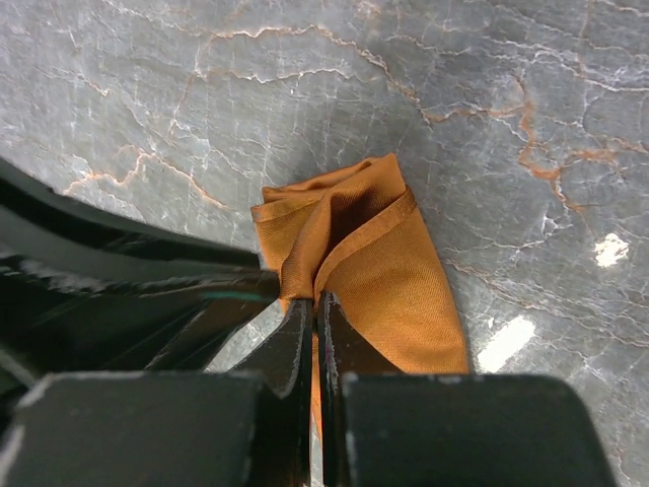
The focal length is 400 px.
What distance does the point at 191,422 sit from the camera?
0.032 meters

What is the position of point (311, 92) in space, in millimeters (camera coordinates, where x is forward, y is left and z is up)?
(190, 5, 73)

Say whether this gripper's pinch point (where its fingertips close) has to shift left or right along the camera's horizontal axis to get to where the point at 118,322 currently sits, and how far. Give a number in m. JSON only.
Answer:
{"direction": "left", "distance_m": 0.056}

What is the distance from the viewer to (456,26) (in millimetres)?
152

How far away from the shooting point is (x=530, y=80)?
14.4 cm

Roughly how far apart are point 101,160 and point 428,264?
252 millimetres

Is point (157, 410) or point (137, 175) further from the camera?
point (137, 175)

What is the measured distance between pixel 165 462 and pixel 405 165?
16.2 cm

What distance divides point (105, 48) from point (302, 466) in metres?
0.289

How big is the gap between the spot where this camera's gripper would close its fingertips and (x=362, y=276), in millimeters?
27

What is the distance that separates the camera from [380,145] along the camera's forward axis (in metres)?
0.179

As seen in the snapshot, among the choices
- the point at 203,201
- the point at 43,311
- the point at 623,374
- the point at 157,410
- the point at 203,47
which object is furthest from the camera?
the point at 203,201

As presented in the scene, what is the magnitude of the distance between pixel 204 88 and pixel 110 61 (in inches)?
3.43

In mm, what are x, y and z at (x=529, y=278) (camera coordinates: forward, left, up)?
(161, -85, -14)

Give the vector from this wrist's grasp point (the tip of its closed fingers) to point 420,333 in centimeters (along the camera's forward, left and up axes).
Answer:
(2.3, -4.4, -1.8)

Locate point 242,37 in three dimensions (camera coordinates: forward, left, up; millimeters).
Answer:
(202, 41, 107)

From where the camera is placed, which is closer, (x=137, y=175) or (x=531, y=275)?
(x=531, y=275)

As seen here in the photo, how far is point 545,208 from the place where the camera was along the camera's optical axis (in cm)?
15.2

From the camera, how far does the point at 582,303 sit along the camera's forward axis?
153 mm

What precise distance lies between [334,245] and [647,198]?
0.111 m

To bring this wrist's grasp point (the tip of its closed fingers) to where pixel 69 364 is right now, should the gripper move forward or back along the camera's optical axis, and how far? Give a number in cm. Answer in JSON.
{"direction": "back", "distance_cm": 4.1}

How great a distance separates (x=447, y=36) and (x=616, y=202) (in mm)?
88

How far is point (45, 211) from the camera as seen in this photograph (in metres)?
0.108

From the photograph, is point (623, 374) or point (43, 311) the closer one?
point (43, 311)

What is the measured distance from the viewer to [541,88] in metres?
0.143

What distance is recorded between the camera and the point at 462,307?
179 millimetres

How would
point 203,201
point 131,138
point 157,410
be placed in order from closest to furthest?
1. point 157,410
2. point 203,201
3. point 131,138
